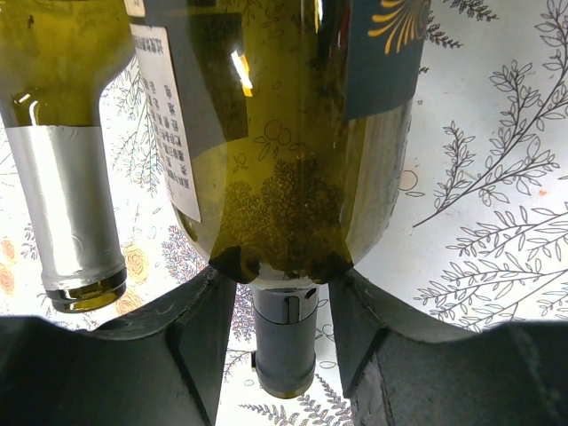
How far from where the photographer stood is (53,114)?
111 millimetres

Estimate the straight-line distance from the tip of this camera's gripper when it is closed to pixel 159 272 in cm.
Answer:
11.5

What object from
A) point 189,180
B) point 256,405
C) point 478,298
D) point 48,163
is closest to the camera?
point 189,180

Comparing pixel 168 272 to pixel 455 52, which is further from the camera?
pixel 168 272

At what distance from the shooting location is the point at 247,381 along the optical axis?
21.4cm

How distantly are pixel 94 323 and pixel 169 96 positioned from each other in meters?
0.270

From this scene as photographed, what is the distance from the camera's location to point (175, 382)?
0.069m

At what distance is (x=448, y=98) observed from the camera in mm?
129

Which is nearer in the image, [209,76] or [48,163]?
[209,76]

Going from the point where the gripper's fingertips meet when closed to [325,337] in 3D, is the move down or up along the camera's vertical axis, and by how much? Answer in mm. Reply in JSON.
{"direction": "down", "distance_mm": 44}

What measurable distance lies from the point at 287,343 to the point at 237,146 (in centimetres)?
9.7

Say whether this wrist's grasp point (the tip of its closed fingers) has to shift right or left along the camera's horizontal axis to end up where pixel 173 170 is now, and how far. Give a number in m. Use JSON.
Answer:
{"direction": "left", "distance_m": 0.027}

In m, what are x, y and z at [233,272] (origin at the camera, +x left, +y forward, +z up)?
(0.015, 0.100, -0.016)

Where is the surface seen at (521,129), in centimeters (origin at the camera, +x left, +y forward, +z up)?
(-8.3, 12.1, 3.1)

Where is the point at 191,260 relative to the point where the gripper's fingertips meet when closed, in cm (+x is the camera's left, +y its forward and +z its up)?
(5.6, 6.3, -0.8)

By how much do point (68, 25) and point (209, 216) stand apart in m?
0.072

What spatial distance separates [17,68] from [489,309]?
0.611 ft

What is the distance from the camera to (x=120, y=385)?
2.09 inches

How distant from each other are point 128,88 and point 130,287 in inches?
5.38

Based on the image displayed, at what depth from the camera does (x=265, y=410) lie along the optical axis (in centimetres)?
21.2

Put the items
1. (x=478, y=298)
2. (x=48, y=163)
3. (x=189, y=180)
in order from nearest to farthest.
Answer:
(x=189, y=180)
(x=48, y=163)
(x=478, y=298)

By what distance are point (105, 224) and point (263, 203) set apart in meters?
0.078

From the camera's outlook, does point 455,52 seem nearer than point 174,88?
No

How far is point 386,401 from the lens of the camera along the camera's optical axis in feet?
0.218

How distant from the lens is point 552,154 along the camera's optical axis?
118 mm

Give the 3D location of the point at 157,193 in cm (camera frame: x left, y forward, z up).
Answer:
(7.9, 21.2, 1.4)

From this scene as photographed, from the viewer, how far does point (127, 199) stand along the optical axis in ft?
0.745
